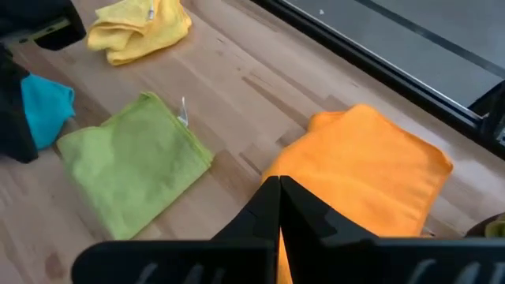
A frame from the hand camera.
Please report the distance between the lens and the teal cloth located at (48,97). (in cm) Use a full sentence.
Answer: From the viewpoint of this photo, the teal cloth located at (48,97) is 34.4 centimeters away.
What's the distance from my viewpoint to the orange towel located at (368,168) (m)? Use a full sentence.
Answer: The camera sees the orange towel located at (368,168) at a depth of 0.321 meters.
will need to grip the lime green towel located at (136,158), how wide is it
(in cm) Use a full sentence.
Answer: Measured across, the lime green towel located at (136,158) comes to 15.0 centimeters.
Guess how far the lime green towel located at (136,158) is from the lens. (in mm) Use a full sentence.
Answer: The z-distance from the camera to the lime green towel located at (136,158) is 344 millimeters.
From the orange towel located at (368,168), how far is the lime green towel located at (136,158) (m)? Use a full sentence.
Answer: distance from the orange towel located at (368,168) to the lime green towel located at (136,158) is roughly 0.305 meters
